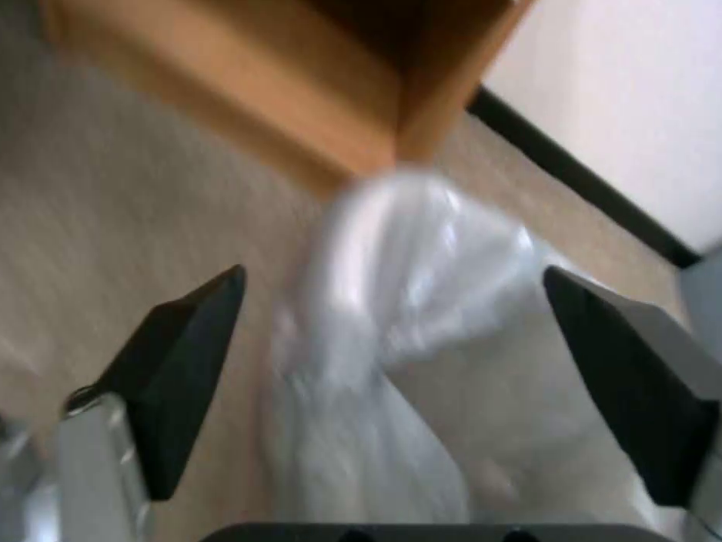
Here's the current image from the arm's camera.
Weighing pixel (x=352, y=28) against pixel (x=78, y=188) for camera distance, the nearer is pixel (x=78, y=188).
The estimated distance from pixel (x=78, y=188) to pixel (x=700, y=104) is 0.96 meters.
Of the two, pixel (x=700, y=104) and pixel (x=611, y=266), the one nearest the camera is pixel (x=700, y=104).
The distance from the camera to pixel (x=246, y=255) is 0.42 meters.
